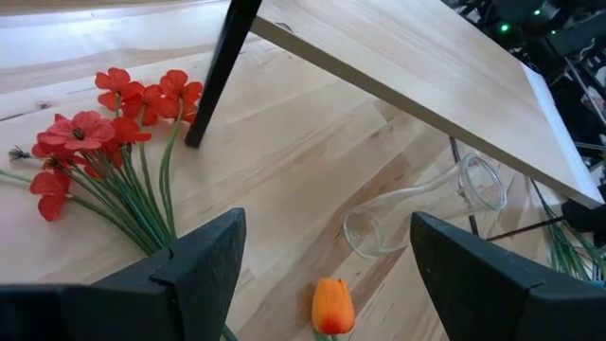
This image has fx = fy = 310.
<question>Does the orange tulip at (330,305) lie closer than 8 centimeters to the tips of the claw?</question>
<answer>nope</answer>
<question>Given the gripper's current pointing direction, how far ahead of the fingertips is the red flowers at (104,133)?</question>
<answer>10.1 centimeters</answer>
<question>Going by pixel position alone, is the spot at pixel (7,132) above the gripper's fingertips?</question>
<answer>yep</answer>
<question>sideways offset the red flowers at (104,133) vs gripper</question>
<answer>14.3 centimeters to the left</answer>
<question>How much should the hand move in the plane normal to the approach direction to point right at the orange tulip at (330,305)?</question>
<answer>1.0 centimeters to the right, 13.2 centimeters down</answer>
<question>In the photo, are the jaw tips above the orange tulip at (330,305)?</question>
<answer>yep</answer>
